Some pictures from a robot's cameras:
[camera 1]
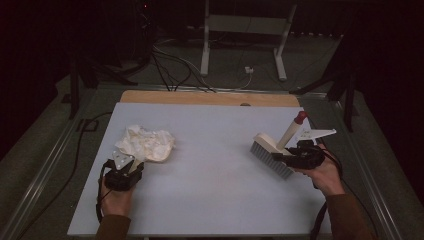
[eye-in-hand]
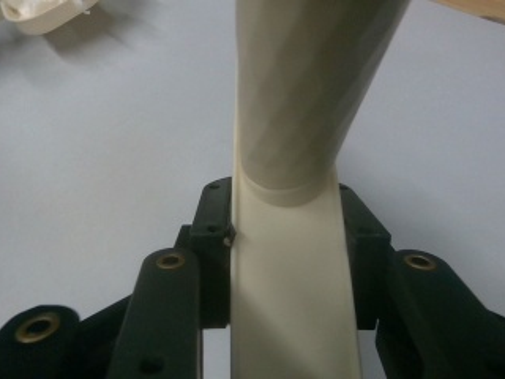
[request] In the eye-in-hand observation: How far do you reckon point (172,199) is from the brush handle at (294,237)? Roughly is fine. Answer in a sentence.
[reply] It's about 18cm.
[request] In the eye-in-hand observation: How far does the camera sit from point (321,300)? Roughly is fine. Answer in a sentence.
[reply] That's 7cm.
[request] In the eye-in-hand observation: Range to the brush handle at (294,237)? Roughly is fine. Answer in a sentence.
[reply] It's about 8cm away.
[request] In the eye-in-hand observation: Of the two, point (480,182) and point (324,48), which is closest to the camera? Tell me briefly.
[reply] Going with point (324,48).
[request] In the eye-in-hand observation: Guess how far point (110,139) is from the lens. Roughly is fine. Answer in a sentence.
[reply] That's 29cm.
